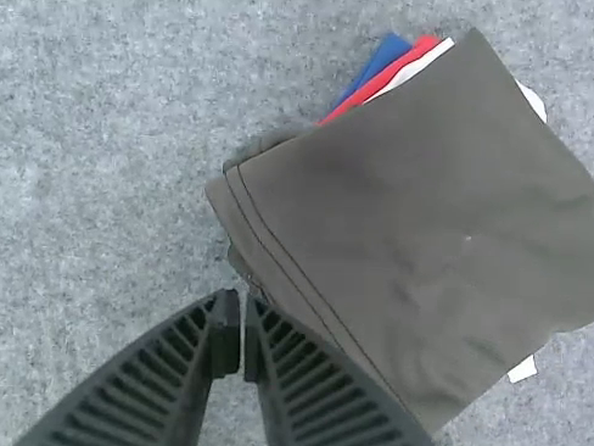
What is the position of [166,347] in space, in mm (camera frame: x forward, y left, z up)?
(109, 26, -25)

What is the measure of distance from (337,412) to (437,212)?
200 millimetres

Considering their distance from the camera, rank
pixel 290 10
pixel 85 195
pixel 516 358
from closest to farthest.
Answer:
pixel 516 358
pixel 85 195
pixel 290 10

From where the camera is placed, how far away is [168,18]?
12.48 inches

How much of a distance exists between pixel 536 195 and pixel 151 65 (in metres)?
0.22

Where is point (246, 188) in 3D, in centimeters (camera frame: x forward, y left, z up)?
(26.3, 2.4, 1.7)

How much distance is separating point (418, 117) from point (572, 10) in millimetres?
191

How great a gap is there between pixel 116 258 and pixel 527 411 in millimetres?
270

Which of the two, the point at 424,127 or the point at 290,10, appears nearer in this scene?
the point at 424,127

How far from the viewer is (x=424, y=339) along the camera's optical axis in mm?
262

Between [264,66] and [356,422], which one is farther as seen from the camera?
[264,66]

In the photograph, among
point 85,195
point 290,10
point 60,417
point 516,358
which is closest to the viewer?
point 60,417

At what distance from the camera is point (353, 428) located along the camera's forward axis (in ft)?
0.30

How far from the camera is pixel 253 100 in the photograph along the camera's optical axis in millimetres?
325

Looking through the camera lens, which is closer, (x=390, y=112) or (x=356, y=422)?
(x=356, y=422)

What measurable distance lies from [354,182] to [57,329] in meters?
0.18

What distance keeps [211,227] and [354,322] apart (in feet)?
0.34

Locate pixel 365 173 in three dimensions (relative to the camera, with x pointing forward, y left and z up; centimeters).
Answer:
(27.5, -3.4, 2.5)

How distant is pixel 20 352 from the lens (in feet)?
0.94

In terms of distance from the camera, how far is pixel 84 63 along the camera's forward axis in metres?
0.30

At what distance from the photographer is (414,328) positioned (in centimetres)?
26.3

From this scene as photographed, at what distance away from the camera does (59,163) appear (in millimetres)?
295

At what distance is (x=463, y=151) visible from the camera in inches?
11.12
